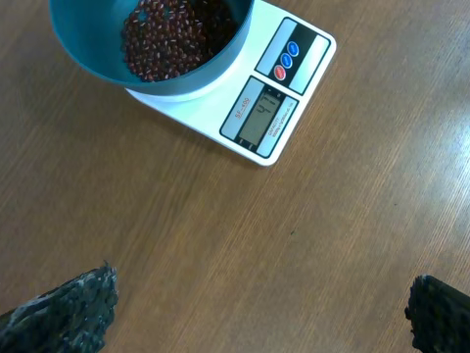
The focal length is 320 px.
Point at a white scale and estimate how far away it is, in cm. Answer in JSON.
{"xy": [246, 113], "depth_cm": 31.5}
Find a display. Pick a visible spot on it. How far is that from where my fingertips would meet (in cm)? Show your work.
Where the fingertips would meet: pixel (264, 289), depth ≈ 9.5 cm
Display: pixel (265, 107), depth ≈ 31.7 cm
Ahead = object depth − fingertip depth = 31.7 − 9.5 = 22.2 cm
Right of the fingertips ≈ -0.1 cm
Down from the fingertips ≈ -10.3 cm
Total distance = √(ahead² + right² + down²) = √(22.2² + (-0.1)² + (-10.3)²) = 24.5 cm
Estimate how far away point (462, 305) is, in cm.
7.5
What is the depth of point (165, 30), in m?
0.306
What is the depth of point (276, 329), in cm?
30.0
